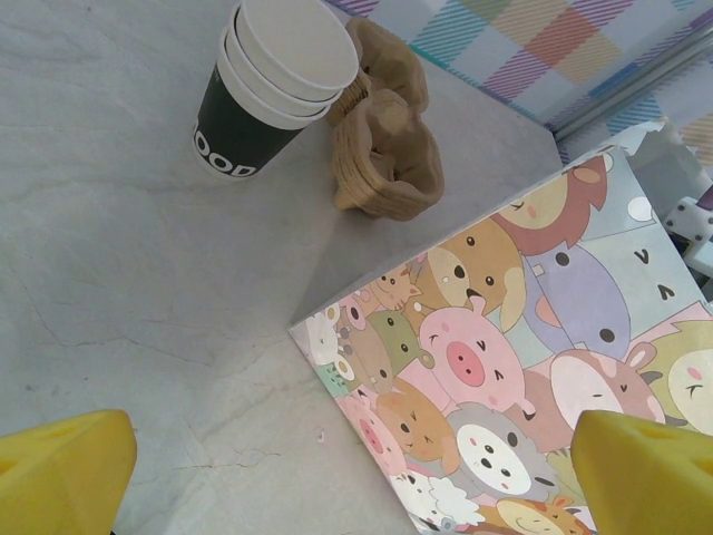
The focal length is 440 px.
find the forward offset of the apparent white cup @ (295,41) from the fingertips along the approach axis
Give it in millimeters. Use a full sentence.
Along the tool axis, the apparent white cup @ (295,41) sits beyond the tool tip by 246 millimeters.
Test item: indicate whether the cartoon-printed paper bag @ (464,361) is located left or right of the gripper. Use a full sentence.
From the hand's current position, the cartoon-printed paper bag @ (464,361) is to the right.
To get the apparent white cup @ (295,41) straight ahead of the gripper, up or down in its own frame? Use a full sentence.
To aim directly at the apparent white cup @ (295,41), the end effector must shift, in its own frame, up.
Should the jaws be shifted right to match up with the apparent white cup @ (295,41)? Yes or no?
no
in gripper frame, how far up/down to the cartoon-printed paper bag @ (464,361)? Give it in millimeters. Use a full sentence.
The up/down offset of the cartoon-printed paper bag @ (464,361) from the tool axis, in the gripper frame, is 75 millimeters down.
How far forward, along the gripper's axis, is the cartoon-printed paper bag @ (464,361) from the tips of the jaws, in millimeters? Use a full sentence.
Depth-wise, along the approach, the cartoon-printed paper bag @ (464,361) lies in front of the fingers by 121 millimeters.
